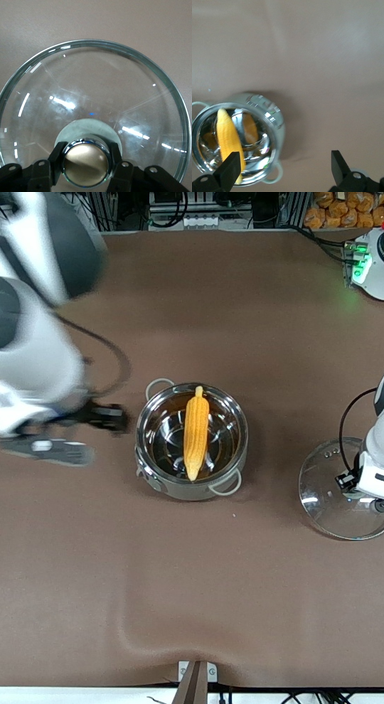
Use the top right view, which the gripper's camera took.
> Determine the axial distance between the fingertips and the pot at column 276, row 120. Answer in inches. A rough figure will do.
10 in in the pointing direction.
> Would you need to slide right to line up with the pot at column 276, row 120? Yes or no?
no
